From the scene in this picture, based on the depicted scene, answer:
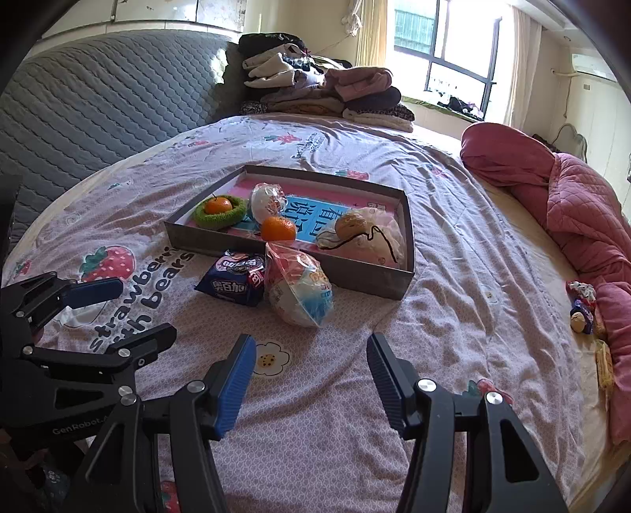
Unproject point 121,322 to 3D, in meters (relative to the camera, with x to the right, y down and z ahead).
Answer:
(-0.192, 0.046, 0.183)

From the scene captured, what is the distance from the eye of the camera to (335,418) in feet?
0.503

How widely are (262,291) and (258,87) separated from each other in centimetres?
135.3

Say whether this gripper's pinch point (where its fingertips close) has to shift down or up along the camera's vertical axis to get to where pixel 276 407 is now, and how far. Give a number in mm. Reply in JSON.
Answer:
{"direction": "down", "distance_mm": 58}

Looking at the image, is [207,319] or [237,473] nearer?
[237,473]

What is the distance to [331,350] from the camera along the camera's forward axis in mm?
193

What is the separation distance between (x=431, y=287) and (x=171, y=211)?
38.8 centimetres

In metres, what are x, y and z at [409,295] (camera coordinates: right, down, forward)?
(0.102, 0.020, 0.242)

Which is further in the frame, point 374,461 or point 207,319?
point 207,319

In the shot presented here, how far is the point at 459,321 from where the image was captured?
22.2 centimetres

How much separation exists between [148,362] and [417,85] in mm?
3616

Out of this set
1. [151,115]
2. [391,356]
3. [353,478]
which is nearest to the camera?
[391,356]

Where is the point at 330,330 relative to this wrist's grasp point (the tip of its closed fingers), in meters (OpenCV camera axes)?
(0.014, 0.010, 0.077)

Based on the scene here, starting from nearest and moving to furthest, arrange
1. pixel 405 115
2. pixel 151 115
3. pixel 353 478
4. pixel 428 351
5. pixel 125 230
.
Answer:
pixel 353 478 → pixel 428 351 → pixel 125 230 → pixel 151 115 → pixel 405 115

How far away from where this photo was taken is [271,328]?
0.654 feet

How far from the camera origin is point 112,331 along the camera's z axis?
0.175 m

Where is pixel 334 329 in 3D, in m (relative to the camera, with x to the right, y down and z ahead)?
(0.019, 0.046, 0.207)

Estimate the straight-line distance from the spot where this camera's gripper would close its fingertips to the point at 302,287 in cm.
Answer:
5.8

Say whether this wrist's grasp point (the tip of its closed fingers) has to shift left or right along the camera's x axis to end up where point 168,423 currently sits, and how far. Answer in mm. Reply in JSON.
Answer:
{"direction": "left", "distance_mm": 50}

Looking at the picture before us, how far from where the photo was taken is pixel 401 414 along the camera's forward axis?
67 millimetres

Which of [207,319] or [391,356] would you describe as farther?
[207,319]

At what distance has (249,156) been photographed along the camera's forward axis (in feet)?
1.709

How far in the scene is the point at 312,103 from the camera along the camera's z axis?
1081mm

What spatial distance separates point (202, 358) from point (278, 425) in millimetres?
82

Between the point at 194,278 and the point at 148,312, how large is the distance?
0.062 m

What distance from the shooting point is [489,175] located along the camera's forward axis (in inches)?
24.08

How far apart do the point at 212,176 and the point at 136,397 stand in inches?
17.60
